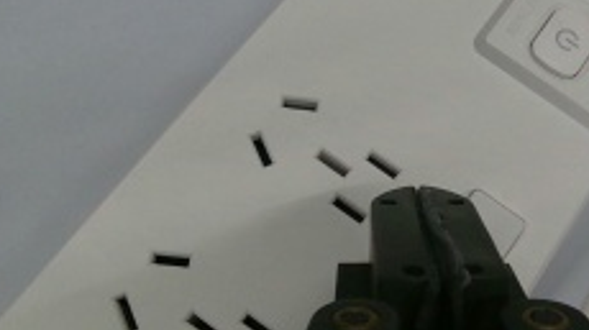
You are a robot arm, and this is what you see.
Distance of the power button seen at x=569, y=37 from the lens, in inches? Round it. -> 5 in.
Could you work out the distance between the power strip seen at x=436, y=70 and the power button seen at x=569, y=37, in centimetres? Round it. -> 3 cm.
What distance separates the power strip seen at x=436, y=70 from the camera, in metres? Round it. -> 0.13 m.
